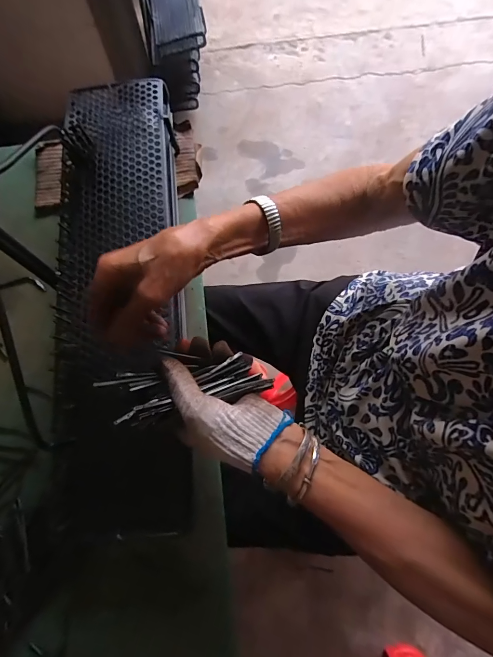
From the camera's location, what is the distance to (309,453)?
11.27 inches

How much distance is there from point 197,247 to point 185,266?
19 mm

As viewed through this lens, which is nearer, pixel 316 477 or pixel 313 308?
pixel 316 477

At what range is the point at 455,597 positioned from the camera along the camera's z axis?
259 mm

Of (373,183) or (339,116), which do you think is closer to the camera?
(373,183)

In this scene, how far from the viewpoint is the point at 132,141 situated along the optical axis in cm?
47.1

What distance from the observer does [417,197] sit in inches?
11.62

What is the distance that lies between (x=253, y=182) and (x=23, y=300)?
3.309ft

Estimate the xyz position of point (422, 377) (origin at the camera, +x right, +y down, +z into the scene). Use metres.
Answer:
(0.148, 0.042, 0.299)

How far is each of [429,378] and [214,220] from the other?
23.0 centimetres

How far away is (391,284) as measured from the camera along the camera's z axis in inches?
18.06

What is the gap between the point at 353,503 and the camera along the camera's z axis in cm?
27.7

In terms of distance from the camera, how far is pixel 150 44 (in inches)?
44.95

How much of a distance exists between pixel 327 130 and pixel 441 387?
1.33m

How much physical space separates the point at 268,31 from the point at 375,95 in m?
0.58

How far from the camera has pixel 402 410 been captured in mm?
354

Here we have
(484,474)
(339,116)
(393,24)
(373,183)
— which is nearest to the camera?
(484,474)

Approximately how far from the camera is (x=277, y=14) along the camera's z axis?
5.181ft

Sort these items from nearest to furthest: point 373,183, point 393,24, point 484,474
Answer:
1. point 484,474
2. point 373,183
3. point 393,24

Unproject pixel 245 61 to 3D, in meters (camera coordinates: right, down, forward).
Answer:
(-0.011, -1.117, 1.462)

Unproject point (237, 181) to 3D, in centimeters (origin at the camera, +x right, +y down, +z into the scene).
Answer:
(-3.8, -54.3, 128.4)

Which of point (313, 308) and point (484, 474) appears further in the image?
point (313, 308)

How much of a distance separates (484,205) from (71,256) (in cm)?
42.7
